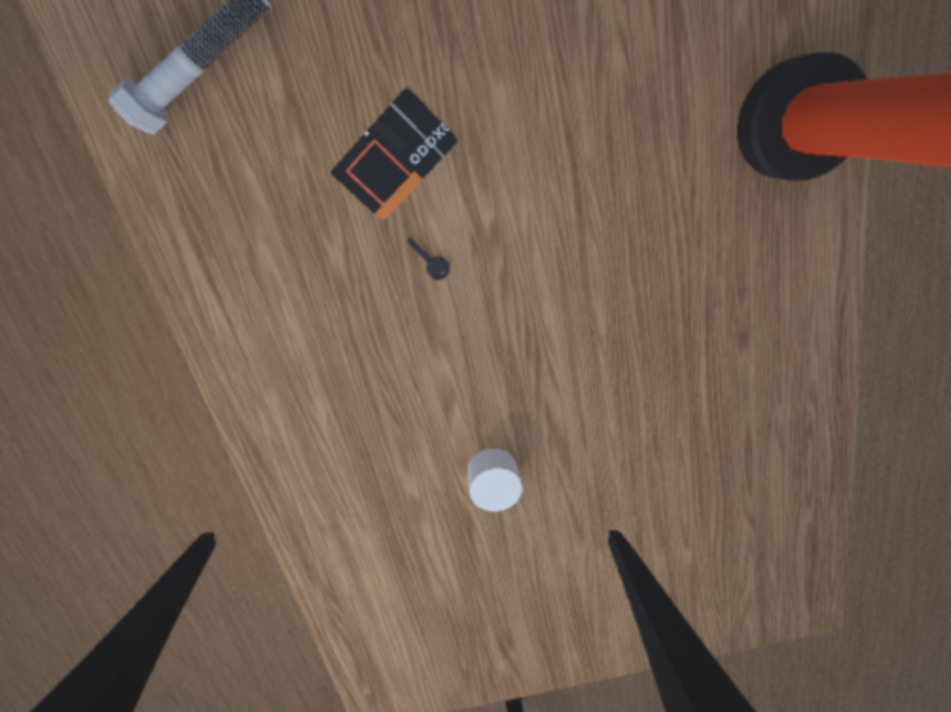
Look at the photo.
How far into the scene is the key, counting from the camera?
The distance between the lens and the key is 38.7 cm.
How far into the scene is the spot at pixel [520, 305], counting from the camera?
The distance between the lens and the spot at pixel [520, 305] is 40.6 cm.
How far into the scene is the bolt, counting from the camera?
The distance between the lens and the bolt is 31.3 cm.
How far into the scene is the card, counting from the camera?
The distance between the lens and the card is 36.1 cm.
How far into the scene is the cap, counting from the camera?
The distance between the lens and the cap is 42.7 cm.
